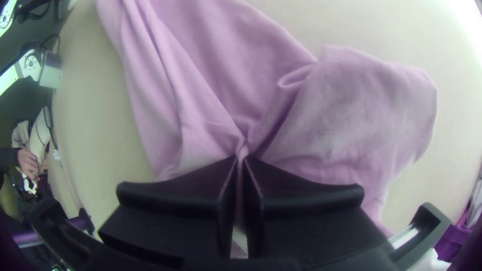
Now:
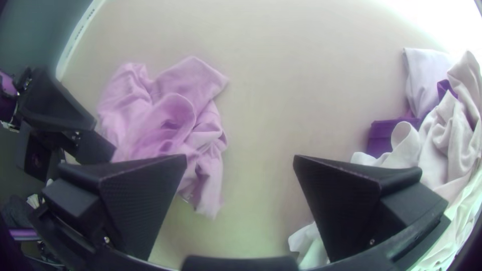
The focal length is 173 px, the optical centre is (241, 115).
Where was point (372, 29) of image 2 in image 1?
out of view
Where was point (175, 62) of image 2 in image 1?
[303, 20]
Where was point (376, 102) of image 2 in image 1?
out of view
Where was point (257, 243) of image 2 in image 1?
out of view
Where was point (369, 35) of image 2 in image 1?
out of view
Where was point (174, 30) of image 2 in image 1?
out of view
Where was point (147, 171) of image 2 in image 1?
on the gripper
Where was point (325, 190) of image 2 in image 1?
on the gripper
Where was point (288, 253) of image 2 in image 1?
out of view
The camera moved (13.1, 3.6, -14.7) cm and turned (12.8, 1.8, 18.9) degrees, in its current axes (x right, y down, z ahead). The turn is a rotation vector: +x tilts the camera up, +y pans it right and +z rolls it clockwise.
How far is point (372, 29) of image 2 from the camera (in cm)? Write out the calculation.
In image 1: out of view, so can't triangulate
Depth ~ 20.2 cm
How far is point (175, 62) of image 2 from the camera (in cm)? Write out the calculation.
In image 1: (303, 20)
Lens distortion: too large to triangulate
Depth ~ 26.6 cm
